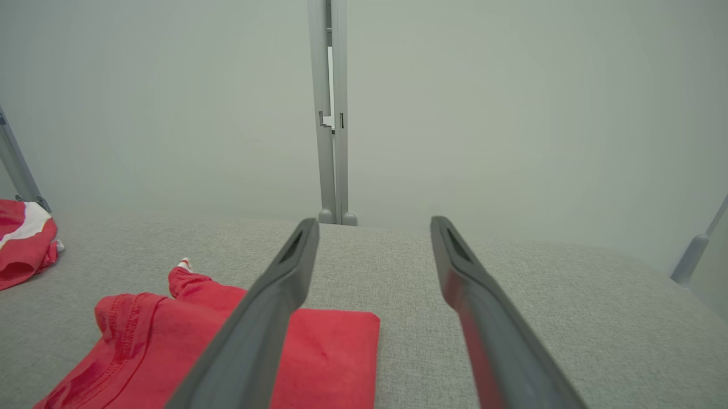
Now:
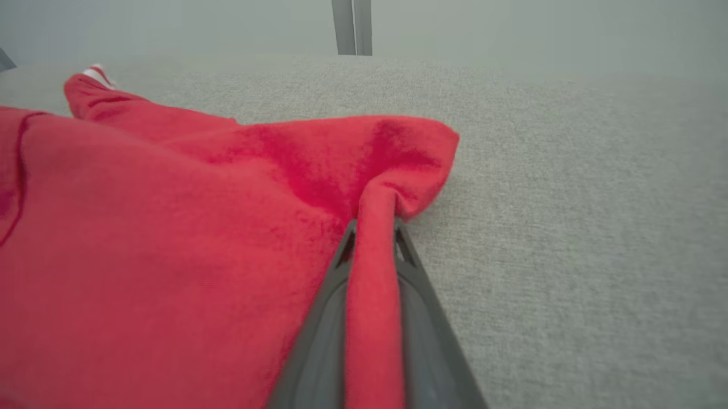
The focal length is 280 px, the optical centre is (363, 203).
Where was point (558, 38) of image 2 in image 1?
[480, 203]
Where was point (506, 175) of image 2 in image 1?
[415, 328]
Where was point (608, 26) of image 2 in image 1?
[512, 196]
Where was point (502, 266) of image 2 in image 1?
[405, 385]
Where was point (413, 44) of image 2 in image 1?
[378, 204]
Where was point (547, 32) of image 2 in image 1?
[472, 200]
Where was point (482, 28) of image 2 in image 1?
[426, 196]
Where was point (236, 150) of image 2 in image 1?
hidden
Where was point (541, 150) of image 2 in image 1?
[437, 311]
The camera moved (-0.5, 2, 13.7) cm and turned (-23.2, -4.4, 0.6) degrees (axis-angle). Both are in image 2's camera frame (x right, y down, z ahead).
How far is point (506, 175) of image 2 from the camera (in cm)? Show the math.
Match in image 1: (415, 328)
Lens distortion: small
Without the rotation = (415, 328) rotated by (23.2, 4.4, -0.6) degrees = (433, 208)
Disparity in x = 433 - 506 = -73 px
Pixels from centre = 433 - 363 = 70 px
Depth = (focal length · move right - pixels from centre · move ahead) / disparity = (280 · (-0.5) - 70 · 13.7) / (-73) = (-140 - 959) / (-73) = -1099 / (-73) = 15.1 cm
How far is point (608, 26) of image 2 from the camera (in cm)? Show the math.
Match in image 1: (512, 196)
Lens distortion: too large to triangulate
Depth ≈ 46.1 cm
